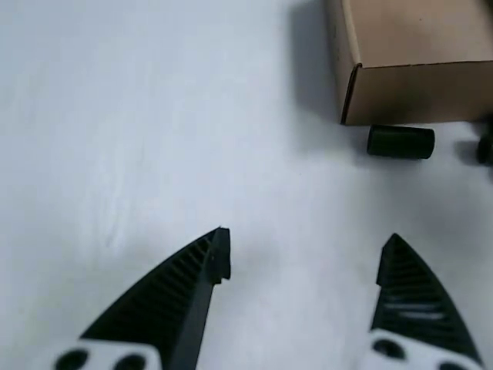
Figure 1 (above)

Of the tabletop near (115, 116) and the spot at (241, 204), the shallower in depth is the spot at (241, 204).
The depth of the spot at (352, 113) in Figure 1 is 222 millimetres.
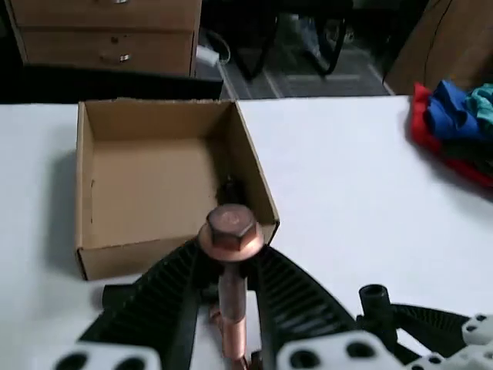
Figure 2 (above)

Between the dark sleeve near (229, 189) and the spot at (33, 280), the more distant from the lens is the dark sleeve near (229, 189).
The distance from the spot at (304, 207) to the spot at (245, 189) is 68 millimetres.
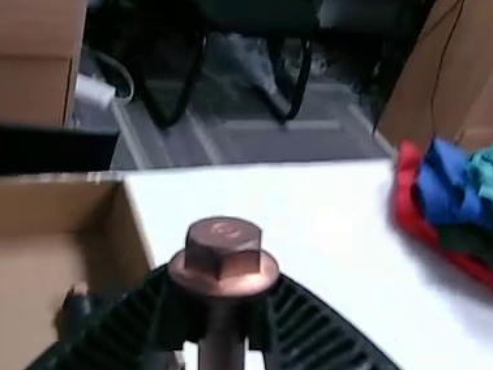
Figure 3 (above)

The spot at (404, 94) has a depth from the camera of 2714 millimetres.
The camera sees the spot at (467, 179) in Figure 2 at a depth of 485 millimetres.
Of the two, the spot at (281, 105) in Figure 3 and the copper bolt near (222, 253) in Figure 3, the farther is the spot at (281, 105) in Figure 3.
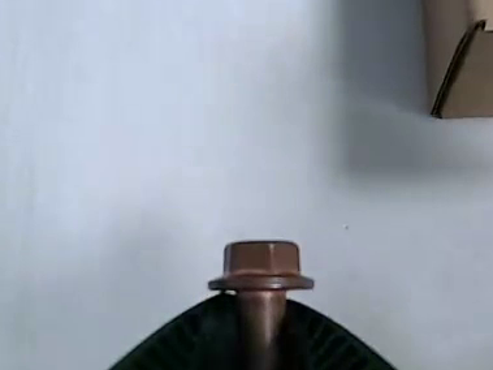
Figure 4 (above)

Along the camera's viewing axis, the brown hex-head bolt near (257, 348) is 119 millimetres out.
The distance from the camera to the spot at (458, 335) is 165 millimetres.
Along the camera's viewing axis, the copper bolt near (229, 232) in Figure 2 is 117 millimetres out.
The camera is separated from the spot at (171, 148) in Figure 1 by 237 millimetres.
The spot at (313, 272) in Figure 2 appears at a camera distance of 329 millimetres.
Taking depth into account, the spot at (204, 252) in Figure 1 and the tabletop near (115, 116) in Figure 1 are 176 millimetres apart.
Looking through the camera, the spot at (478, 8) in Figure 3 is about 2294 millimetres away.
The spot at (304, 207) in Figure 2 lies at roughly 381 millimetres from the camera.
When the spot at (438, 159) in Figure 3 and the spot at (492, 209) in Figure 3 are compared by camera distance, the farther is the spot at (438, 159) in Figure 3.
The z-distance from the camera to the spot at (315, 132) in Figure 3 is 2704 millimetres.
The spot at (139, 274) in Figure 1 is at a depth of 194 millimetres.
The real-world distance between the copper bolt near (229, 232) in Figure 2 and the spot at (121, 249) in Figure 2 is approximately 177 millimetres.
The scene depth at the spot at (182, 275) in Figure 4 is 180 millimetres.
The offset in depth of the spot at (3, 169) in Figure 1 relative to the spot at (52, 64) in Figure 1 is -52 millimetres.
